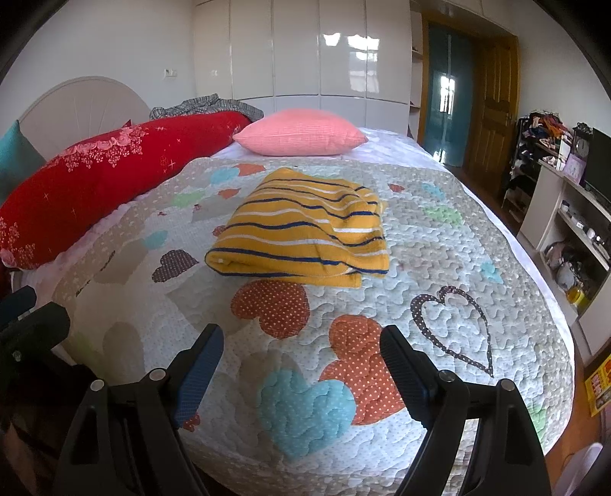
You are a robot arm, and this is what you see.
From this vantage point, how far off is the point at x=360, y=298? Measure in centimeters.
25.5 centimeters
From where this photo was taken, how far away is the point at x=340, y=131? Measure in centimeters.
61.7 centimeters
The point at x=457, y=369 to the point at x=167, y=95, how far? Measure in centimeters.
242.5 centimeters
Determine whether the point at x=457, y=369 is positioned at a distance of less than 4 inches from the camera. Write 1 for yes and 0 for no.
0
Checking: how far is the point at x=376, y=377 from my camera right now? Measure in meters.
0.184 meters
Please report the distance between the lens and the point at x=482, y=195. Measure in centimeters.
185.6 centimeters
